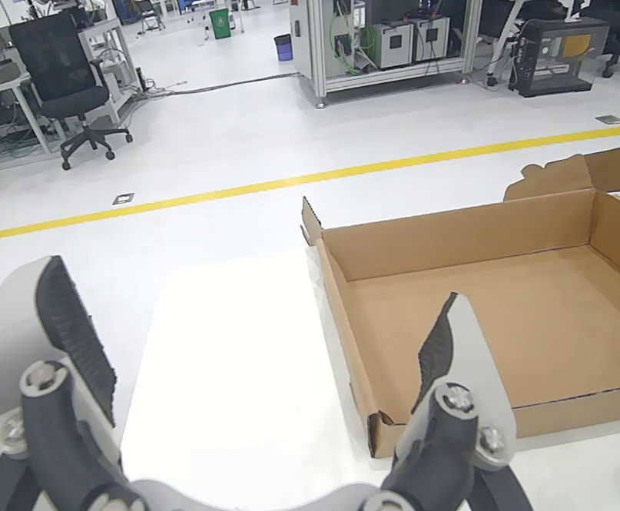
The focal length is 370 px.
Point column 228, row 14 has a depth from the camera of 227.0in.
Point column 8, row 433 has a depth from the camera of 2.6in.
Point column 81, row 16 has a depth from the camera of 125.6in.
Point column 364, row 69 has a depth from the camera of 124.3in.
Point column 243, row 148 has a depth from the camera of 102.8in.
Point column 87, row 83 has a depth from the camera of 108.0in.
